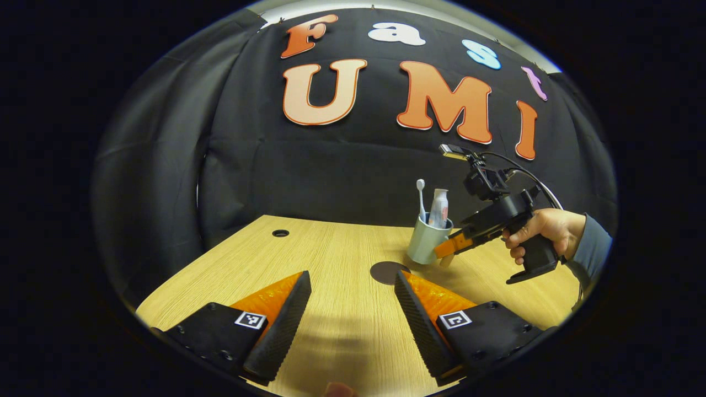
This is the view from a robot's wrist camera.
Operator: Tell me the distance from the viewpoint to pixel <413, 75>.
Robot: Around 43.1 centimetres
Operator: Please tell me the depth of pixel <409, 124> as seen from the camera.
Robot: Around 51.5 centimetres
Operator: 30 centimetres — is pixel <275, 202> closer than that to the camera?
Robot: Nope
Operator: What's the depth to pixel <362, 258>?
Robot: Around 44.9 centimetres
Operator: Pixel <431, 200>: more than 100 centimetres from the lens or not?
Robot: Nope
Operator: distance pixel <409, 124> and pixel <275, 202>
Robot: Around 58.9 centimetres
